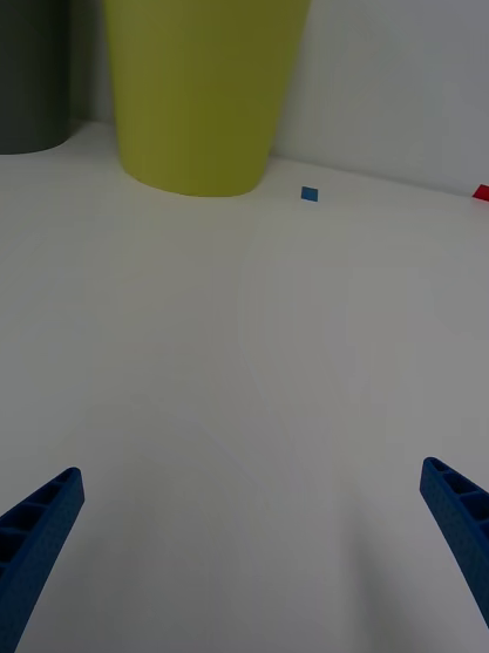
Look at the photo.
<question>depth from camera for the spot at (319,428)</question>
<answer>It's 24.9 cm away.</answer>
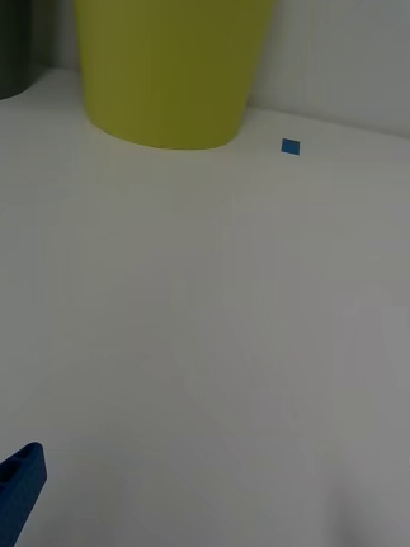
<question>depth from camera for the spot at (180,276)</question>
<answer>It's 31.6 cm away.</answer>
